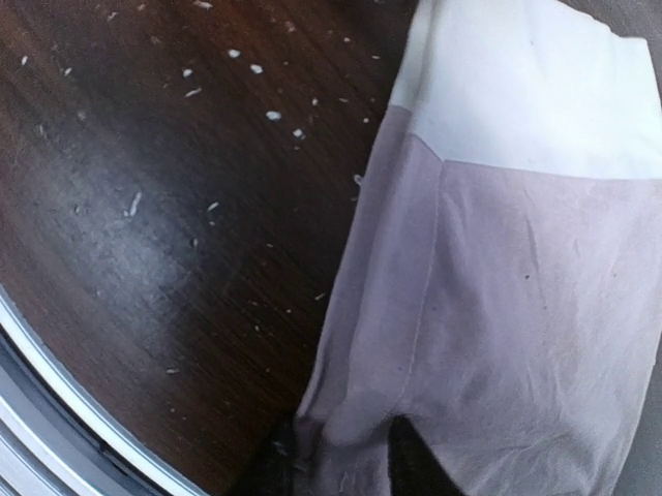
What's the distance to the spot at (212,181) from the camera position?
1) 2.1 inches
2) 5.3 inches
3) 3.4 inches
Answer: 3) 3.4 inches
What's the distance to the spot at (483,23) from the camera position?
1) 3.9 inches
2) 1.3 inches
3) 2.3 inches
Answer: 1) 3.9 inches
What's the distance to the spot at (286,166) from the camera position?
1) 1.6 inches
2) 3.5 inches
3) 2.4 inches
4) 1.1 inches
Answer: 2) 3.5 inches
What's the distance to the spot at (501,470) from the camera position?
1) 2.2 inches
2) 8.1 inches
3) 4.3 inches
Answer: 3) 4.3 inches
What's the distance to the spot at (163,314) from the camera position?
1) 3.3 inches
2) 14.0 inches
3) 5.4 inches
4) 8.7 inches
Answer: 1) 3.3 inches
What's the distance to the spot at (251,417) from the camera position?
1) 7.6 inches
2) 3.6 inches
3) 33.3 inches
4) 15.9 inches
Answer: 2) 3.6 inches
